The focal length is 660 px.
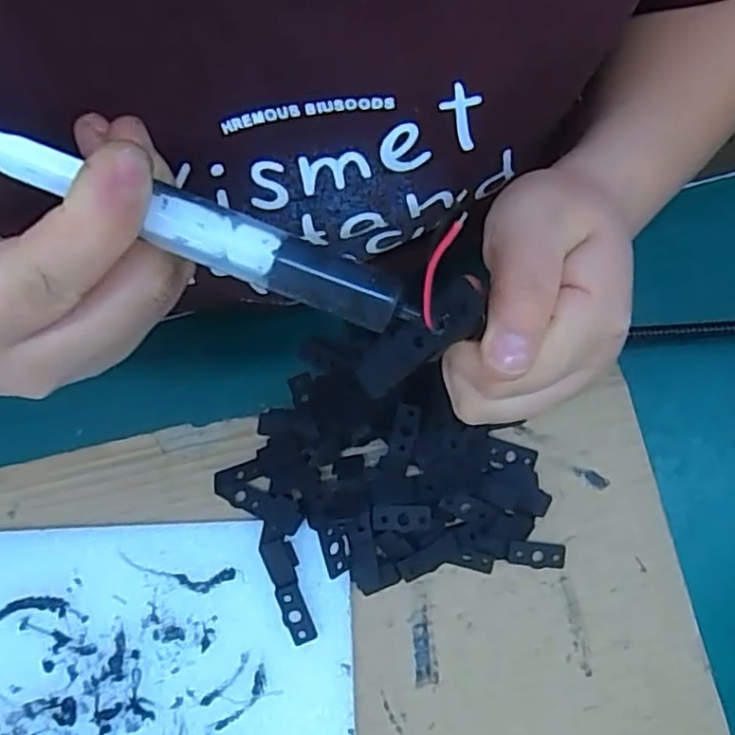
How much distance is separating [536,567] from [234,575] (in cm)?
15.3

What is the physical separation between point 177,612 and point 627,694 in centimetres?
22.7

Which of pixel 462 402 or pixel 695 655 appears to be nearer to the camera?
pixel 462 402

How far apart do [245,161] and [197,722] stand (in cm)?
26.3

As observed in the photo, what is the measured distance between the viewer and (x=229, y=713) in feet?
1.06

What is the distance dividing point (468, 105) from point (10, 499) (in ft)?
1.01

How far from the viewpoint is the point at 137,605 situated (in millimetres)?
338

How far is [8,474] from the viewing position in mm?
369

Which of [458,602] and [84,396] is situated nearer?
[458,602]

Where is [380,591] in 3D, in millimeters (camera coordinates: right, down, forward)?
(7, 114, 337)

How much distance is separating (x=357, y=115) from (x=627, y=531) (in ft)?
0.80

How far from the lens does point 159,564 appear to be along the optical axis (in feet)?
1.12

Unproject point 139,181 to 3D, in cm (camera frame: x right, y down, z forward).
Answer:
(-5.5, -4.5, 16.5)

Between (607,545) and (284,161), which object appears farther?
(607,545)

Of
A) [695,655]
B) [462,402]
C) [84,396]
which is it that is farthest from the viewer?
[84,396]

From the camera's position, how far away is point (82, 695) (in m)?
0.33

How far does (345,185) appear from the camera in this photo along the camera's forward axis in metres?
0.25

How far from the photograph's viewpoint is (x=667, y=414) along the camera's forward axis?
341mm

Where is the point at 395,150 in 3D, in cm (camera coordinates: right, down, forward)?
(1.0, -7.9, 23.9)

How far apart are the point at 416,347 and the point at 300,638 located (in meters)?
0.19

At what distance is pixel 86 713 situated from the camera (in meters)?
0.33

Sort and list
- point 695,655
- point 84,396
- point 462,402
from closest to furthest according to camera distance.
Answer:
point 462,402, point 695,655, point 84,396

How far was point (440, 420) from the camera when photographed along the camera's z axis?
0.33 metres
